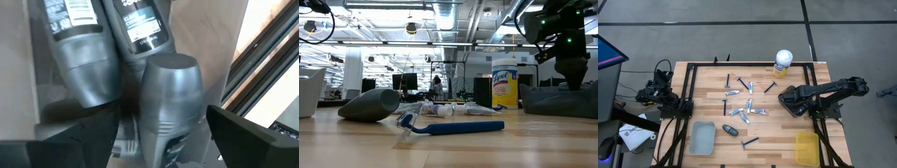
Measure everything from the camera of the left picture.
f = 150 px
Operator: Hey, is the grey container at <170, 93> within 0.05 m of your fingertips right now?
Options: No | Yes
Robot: Yes
